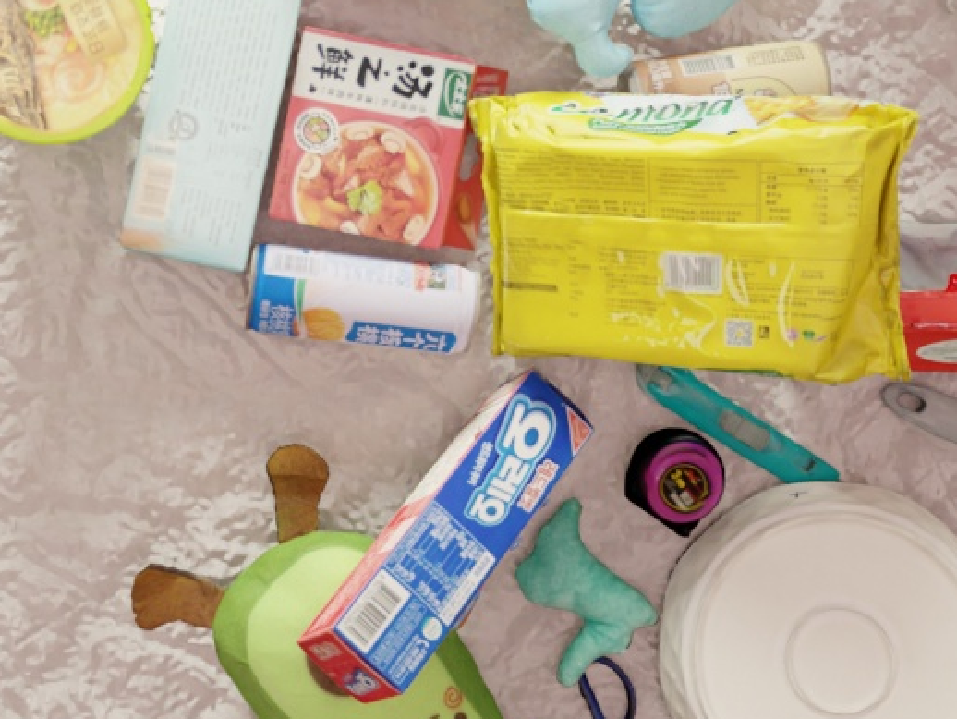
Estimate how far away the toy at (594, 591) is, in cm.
102.4
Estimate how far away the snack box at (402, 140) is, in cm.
99.3
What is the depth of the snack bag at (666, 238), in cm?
93.8
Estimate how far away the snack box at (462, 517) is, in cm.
95.8
